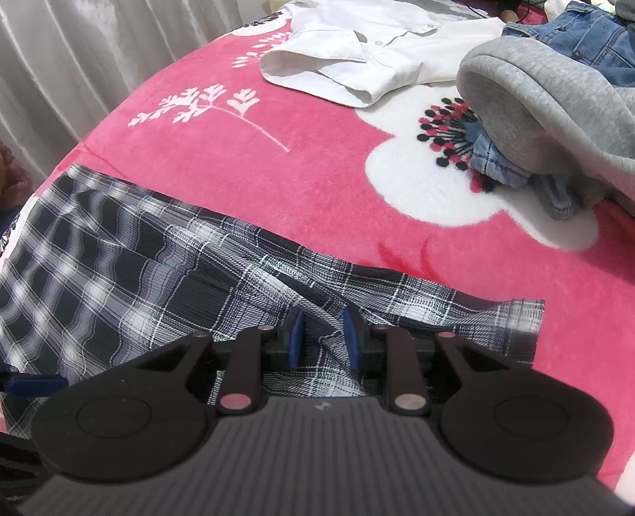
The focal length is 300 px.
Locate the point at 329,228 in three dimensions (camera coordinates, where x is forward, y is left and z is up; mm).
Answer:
(177, -3, 25)

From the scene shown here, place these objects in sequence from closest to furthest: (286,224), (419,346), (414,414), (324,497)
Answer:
(324,497)
(414,414)
(419,346)
(286,224)

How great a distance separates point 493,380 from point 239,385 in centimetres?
6.3

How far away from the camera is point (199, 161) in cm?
21.8

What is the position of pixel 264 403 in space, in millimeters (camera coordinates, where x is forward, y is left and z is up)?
(61, 13, -30)

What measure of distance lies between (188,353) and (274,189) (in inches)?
5.57

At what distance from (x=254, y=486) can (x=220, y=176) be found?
21.1 cm

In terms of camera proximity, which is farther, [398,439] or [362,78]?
[362,78]

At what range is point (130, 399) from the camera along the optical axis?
52 millimetres

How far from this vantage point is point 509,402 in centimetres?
5.3

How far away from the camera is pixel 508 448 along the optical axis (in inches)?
1.61

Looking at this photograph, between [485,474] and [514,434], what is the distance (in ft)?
0.042

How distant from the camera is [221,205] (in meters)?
0.193

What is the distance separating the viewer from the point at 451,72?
0.231 metres

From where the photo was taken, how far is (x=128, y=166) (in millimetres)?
230

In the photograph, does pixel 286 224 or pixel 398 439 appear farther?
pixel 286 224

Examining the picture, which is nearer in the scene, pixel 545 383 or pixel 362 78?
pixel 545 383

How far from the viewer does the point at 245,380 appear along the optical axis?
6.8cm

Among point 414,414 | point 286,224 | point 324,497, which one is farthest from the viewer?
point 286,224

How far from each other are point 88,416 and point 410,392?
0.075 meters

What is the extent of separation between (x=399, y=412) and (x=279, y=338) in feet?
0.176

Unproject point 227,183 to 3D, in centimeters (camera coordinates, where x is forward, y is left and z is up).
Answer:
(20.2, 7.1, 6.3)

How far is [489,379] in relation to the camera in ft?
0.204
